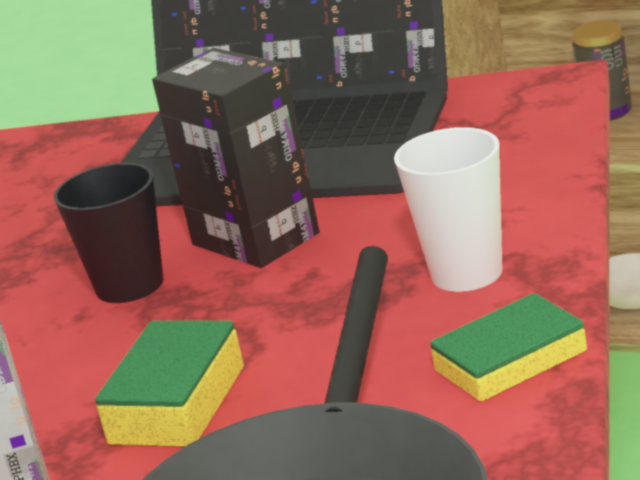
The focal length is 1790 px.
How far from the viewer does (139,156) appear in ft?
5.637

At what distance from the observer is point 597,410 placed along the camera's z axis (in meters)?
1.219

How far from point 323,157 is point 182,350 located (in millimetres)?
377

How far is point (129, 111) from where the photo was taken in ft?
13.545

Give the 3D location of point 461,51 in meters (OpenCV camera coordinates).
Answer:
(0.217, -0.289, 2.736)

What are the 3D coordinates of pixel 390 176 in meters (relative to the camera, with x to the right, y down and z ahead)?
(0.062, -0.056, 1.578)

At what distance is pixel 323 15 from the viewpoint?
1.758m

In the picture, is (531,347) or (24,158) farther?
(24,158)

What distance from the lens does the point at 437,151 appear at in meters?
1.412

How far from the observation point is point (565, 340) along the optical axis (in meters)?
1.273

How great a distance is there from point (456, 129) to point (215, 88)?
7.77 inches

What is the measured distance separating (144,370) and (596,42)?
160.3cm

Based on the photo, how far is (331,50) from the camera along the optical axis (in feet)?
5.773

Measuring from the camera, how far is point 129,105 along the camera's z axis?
4162mm

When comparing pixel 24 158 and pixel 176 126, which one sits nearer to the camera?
pixel 176 126

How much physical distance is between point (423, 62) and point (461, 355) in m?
0.533

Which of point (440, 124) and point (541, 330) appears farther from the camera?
point (440, 124)
